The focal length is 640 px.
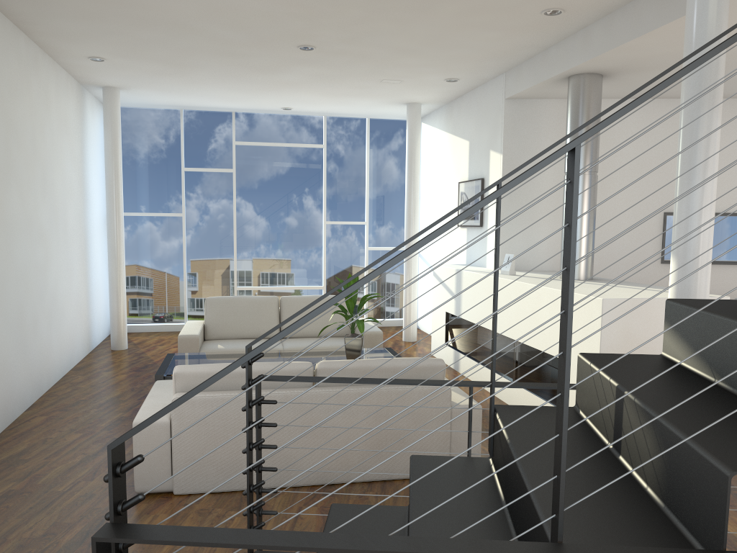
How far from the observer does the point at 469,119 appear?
5783 millimetres

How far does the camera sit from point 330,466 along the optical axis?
2.94 m

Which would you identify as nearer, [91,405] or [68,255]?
[91,405]

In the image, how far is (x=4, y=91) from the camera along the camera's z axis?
3756 millimetres

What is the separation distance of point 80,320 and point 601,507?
5215 millimetres

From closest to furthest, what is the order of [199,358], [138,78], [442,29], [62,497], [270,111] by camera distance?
[62,497] → [442,29] → [199,358] → [138,78] → [270,111]

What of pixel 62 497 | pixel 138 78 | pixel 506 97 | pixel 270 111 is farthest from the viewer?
pixel 270 111

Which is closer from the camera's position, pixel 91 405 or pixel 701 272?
pixel 701 272

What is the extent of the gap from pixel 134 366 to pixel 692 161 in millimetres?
4448

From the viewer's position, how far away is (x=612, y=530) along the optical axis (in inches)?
44.8

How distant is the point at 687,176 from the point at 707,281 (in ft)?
1.39

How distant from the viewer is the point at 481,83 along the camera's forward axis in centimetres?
542

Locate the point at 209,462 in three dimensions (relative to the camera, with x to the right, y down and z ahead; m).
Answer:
(-0.71, 0.75, 2.83)

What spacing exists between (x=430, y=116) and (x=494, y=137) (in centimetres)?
181

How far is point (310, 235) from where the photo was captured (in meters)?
7.31

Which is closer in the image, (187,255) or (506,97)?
(506,97)

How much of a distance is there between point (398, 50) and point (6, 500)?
3.54 m

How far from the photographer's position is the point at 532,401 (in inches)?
156

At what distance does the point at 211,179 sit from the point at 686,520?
257 inches

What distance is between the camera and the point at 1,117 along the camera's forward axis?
3.69 meters

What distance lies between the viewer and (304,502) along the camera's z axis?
277cm

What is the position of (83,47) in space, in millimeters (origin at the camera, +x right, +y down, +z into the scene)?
(-1983, -1709, 4433)

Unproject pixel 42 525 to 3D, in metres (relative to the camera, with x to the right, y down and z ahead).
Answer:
(-1.29, 0.92, 2.53)
